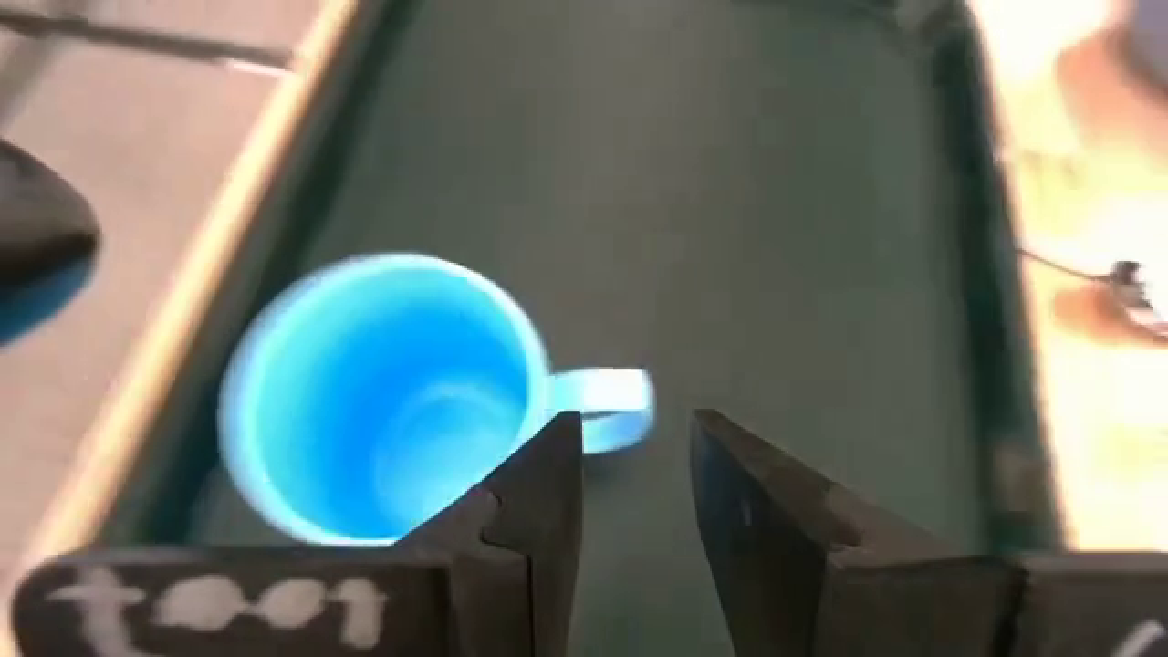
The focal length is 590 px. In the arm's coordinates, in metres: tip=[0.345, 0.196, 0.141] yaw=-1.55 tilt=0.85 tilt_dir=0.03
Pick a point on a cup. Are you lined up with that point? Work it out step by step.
Cup: pixel (382, 411)
Going straight down, the gripper lands at: (618, 556)
Error right in the image: about -0.095 m
Error up in the image: about 0.051 m
Image right, in the arm's axes = (cos(yaw), sin(yaw)) = (cos(-1.55), sin(-1.55)) = (0.021, -1.000)
Image up, in the arm's axes = (-sin(yaw), cos(yaw)) = (1.000, 0.021)
Move = error right * image right + error up * image up = -0.095 * (0.021, -1.000) + 0.051 * (1.000, 0.021) = (0.049, 0.096) m
Goal = tip + move = (0.345, 0.196) + (0.049, 0.096) = (0.394, 0.292) m
Length of the move = sqrt(0.049^2 + 0.096^2) = 0.108 m
Lined up (within 0.02 m)? 0.108 >= 0.02, so no
